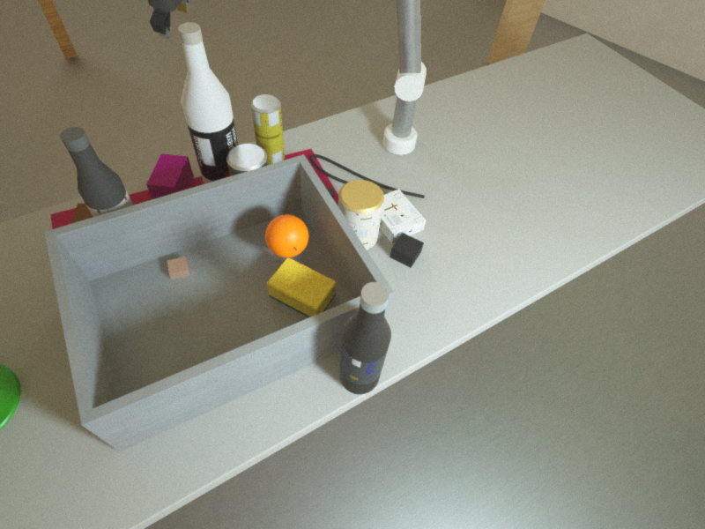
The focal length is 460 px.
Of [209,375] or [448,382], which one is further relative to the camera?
[448,382]

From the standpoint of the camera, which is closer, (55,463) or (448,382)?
(55,463)

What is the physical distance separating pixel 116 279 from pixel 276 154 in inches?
14.46

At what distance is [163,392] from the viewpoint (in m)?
0.537

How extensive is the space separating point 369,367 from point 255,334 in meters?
0.212

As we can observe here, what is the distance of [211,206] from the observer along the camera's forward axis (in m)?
0.746

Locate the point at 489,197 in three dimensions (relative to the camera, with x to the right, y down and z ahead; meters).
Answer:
(0.272, -0.132, 0.913)

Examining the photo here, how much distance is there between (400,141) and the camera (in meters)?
0.941

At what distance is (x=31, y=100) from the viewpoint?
209.6cm

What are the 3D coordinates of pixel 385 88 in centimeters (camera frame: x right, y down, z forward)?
(16.7, -88.6, 231.9)

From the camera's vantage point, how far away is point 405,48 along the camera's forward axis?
2.606 feet

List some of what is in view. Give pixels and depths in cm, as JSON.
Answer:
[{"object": "can", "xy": [269, 126], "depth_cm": 84.0}, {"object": "bottle", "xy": [366, 341], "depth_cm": 54.2}, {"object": "box", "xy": [170, 175], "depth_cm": 82.2}, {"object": "block", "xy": [178, 267], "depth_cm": 75.0}]

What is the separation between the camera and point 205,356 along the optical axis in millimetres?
682

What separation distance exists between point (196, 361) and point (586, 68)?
3.918 feet

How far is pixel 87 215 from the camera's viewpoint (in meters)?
0.767

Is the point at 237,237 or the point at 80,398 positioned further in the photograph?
the point at 237,237

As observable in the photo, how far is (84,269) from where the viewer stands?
720 millimetres

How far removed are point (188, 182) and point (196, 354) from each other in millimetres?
351
